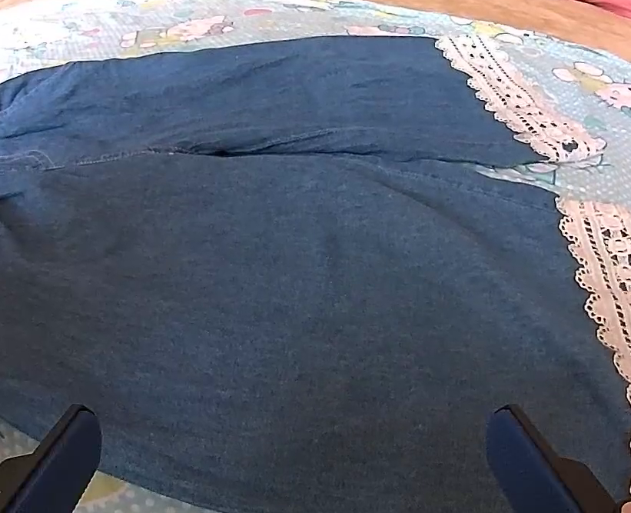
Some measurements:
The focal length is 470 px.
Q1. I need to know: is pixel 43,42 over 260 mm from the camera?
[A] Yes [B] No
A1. [A]

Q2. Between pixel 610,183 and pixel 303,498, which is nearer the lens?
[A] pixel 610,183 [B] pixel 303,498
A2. [B]

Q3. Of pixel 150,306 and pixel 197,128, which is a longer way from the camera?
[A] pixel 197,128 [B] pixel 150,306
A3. [A]

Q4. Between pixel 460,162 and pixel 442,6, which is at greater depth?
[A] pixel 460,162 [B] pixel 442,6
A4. [B]

